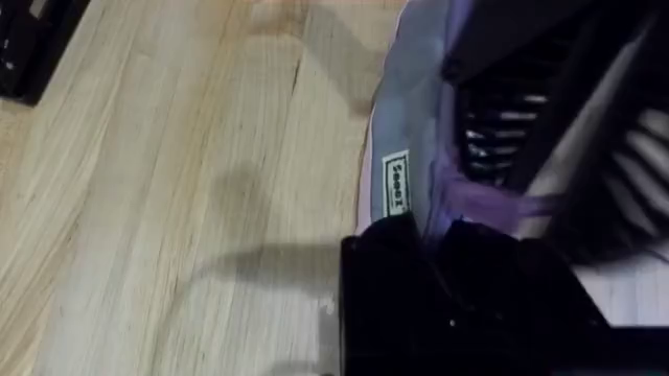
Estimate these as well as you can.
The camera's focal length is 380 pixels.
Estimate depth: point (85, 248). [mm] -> Around 269 millimeters.
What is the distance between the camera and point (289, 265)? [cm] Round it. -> Around 26 centimeters.
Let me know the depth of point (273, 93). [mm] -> The camera is 292 millimeters from point (273, 93).
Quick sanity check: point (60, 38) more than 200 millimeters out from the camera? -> Yes.
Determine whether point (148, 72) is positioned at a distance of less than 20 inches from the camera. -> Yes.
